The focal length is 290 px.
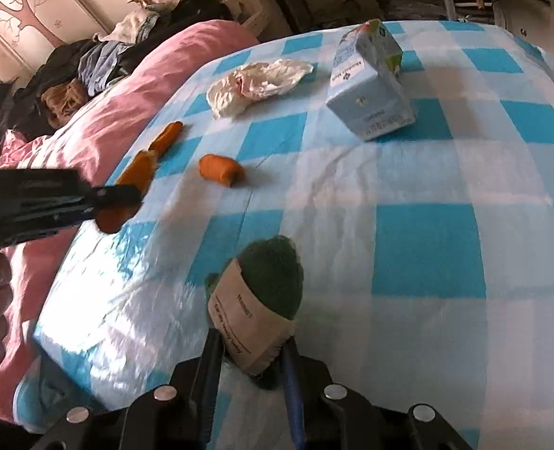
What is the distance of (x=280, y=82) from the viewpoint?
0.851 feet

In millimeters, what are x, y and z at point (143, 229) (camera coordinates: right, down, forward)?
(-110, 1, 224)

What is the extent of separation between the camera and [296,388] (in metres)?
0.07

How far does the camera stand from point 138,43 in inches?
24.93

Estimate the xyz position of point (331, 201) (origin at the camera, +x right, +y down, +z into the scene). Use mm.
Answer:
(31, -14, 167)

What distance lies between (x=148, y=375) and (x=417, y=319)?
143 millimetres

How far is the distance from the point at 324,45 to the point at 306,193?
26.1cm

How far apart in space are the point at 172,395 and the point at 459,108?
0.24 meters

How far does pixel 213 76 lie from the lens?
0.39m

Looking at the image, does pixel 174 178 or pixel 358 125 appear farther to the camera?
pixel 174 178

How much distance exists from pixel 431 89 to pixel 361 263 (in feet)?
0.56

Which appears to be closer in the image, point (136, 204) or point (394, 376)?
point (394, 376)

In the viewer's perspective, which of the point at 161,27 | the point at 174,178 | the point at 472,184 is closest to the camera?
the point at 472,184

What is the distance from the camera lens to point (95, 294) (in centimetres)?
19.7

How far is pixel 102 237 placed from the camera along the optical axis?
0.25m

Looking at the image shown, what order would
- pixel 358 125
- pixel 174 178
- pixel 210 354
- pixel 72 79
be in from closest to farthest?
pixel 210 354 → pixel 358 125 → pixel 174 178 → pixel 72 79

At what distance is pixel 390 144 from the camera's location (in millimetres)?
178

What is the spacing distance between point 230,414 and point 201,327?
0.167ft

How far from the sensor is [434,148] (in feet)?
0.53

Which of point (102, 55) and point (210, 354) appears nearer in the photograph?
point (210, 354)

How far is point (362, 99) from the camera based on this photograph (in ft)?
0.53

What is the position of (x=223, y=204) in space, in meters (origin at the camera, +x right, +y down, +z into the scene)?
(-0.037, -0.015, 0.202)

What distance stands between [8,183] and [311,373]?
15.7 cm
